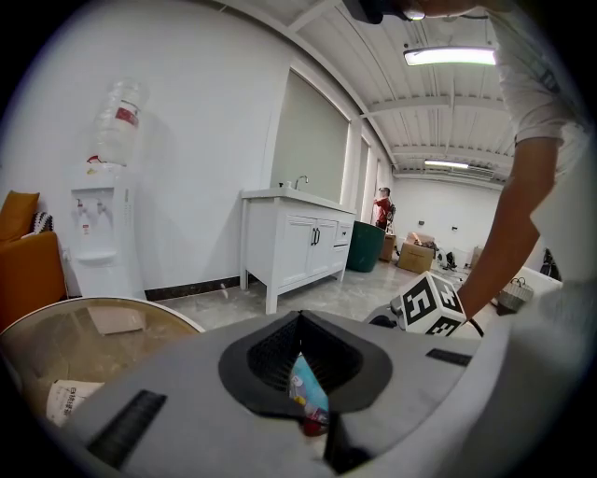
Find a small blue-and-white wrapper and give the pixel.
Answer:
(307, 397)

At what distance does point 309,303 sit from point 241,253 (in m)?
0.692

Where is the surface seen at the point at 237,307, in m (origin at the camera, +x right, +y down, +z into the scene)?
(-0.439, 0.489, 0.900)

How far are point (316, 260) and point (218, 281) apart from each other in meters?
0.826

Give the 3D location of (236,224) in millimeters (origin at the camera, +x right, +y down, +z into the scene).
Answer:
(-502, -118, 1071)

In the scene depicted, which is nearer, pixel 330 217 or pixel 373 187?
pixel 330 217

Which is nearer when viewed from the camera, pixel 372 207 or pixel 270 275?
pixel 270 275

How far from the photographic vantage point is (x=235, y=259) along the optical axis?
112.1 cm

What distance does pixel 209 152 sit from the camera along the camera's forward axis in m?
0.812

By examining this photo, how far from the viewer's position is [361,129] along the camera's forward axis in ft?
7.176

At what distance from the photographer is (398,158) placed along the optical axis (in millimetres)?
3485

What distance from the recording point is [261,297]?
107.0 cm

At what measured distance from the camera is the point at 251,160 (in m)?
1.038

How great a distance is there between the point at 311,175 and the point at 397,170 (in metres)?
4.374

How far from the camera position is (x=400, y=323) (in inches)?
6.47

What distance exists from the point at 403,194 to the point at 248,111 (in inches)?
207.76

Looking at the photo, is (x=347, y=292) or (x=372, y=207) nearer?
(x=347, y=292)

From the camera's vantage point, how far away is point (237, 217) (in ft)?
3.496
